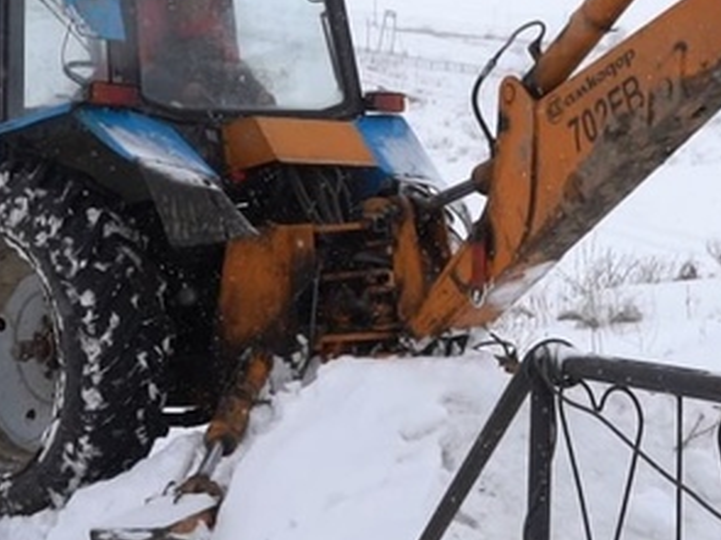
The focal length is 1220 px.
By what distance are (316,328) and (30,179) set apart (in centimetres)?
116

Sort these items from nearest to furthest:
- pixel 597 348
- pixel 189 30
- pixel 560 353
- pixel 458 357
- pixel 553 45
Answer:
1. pixel 560 353
2. pixel 553 45
3. pixel 458 357
4. pixel 189 30
5. pixel 597 348

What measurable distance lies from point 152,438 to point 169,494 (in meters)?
0.57

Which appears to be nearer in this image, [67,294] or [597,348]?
[67,294]

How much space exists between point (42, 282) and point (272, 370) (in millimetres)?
893

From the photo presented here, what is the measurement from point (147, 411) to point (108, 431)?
6.2 inches

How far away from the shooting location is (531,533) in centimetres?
253

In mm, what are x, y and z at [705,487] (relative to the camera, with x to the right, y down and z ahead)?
(1139, 721, 3997)

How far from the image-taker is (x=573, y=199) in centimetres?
351

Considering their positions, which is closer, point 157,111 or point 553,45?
point 553,45

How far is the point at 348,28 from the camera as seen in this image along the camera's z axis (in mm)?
5437

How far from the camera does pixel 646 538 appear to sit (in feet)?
12.3

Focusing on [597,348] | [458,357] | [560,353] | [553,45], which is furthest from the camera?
[597,348]

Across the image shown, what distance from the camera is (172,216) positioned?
4.07 m

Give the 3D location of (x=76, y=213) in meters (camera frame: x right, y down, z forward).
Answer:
(-0.97, -0.20, 4.39)

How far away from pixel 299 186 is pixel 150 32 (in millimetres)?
847

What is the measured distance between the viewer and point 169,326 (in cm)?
443

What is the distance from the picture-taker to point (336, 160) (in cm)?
461

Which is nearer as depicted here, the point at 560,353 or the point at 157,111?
the point at 560,353

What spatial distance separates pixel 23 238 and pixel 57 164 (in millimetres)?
342

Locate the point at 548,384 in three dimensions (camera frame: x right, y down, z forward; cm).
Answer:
(38, 23, 249)

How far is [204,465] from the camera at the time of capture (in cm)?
404

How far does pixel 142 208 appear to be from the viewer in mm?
4667
